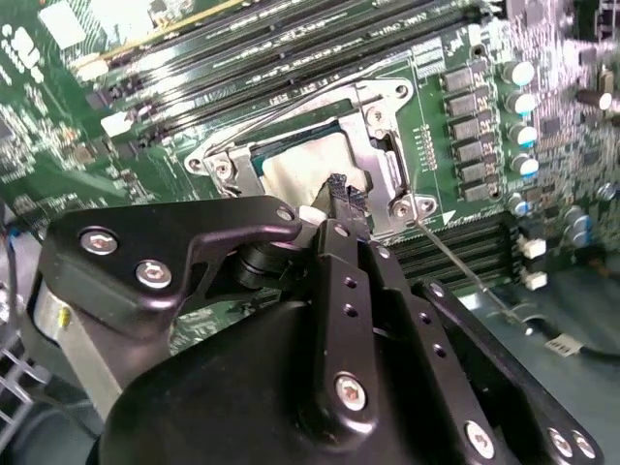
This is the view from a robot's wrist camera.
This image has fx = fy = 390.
> the depth at the surface at x=387, y=287? No need to be exact.
Roughly 0.10 m
> Between the surface at x=47, y=18 and the surface at x=278, y=313, which is further from where the shot was taken?
The surface at x=47, y=18
> The surface at x=512, y=66 is how far from the surface at x=116, y=113? No need to be exact.
Roughly 0.15 m
> Report the depth value at the surface at x=512, y=66. No need to be exact.
Roughly 0.15 m
> How far does the surface at x=282, y=126 lie from the point of view of this shot? No need to be exact.
Roughly 0.16 m
> Could you check if the surface at x=120, y=46 is closer to the camera than 0.099 m? Write 1 for yes and 0 for no.
0
> Estimate depth: the surface at x=116, y=113. No need to be exact.
Roughly 0.15 m
